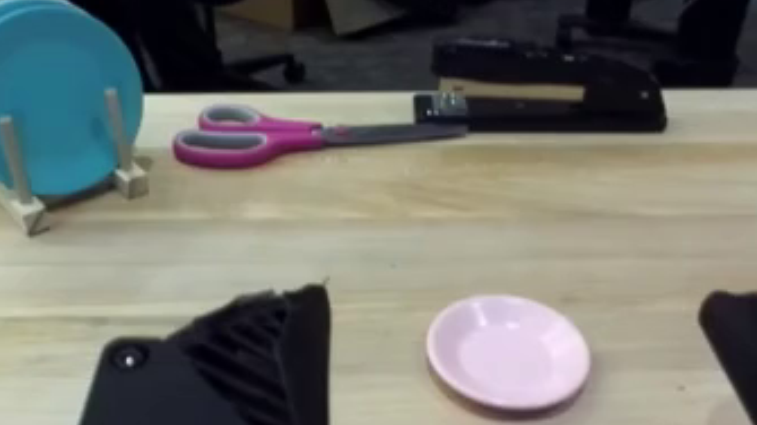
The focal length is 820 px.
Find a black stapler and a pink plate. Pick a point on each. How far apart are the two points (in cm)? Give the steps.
Black stapler: pixel (516, 87), depth ≈ 58.9 cm
Pink plate: pixel (507, 347), depth ≈ 41.6 cm
Gap in the image plane ≈ 17.2 cm
Depth gap = 58.9 - 41.6 = 17.3 cm
Total distance = √(gap in the image plane² + depth gap²) = √(17.2² + 17.3²) = 24.4 cm
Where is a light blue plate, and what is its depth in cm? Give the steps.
Pixel: (39, 64)
Opposite edges: (44, 3), (44, 193)
Size in pixels = 193 - 3 = 190 px
Actual size ≈ 11.3 cm
Distance = focal length · actual size / size in pixels = 820 · 11.3 / 190 = 48.8 cm
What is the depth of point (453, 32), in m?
3.03
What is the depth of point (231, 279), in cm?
46.8
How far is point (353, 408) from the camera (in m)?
0.39
